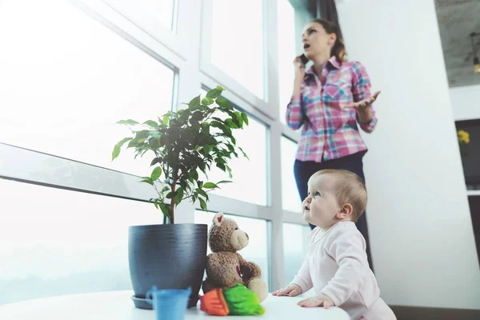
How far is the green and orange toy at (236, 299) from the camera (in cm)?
63.1
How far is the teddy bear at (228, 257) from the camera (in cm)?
76.6
